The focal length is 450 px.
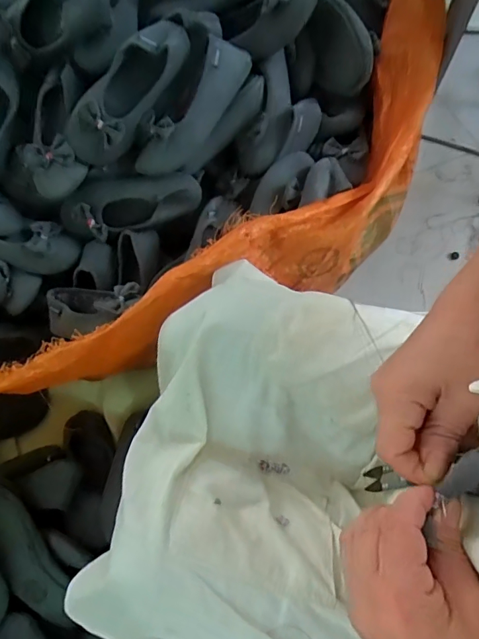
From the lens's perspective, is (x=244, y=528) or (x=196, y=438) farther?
(x=196, y=438)

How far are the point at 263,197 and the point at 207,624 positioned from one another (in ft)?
2.024

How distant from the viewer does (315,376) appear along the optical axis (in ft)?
1.455

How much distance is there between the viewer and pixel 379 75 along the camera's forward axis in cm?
74.9

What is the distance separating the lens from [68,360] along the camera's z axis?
0.564 m

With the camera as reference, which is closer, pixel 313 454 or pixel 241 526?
pixel 241 526

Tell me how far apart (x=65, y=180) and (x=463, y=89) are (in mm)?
1032

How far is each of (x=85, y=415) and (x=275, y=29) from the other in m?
0.737

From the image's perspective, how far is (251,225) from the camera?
1.950ft

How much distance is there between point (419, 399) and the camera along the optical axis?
0.288m

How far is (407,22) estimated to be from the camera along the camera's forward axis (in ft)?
2.530

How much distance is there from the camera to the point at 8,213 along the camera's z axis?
79.0 centimetres

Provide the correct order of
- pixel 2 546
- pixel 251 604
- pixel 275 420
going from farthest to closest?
pixel 2 546 → pixel 275 420 → pixel 251 604

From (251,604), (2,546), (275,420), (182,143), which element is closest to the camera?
(251,604)

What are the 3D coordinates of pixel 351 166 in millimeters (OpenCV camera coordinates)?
(187, -256, 753)

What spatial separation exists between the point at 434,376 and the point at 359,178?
53.2 centimetres

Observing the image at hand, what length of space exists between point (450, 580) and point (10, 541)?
0.628 m

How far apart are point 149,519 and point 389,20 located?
0.852 metres

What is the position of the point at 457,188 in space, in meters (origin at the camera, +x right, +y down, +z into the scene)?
(0.518, -0.312, 1.072)

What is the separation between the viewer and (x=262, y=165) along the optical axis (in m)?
0.763

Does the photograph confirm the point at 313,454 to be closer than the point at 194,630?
No

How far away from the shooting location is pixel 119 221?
0.765 meters

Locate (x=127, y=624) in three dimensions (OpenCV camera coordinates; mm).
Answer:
(-96, 261, 387)
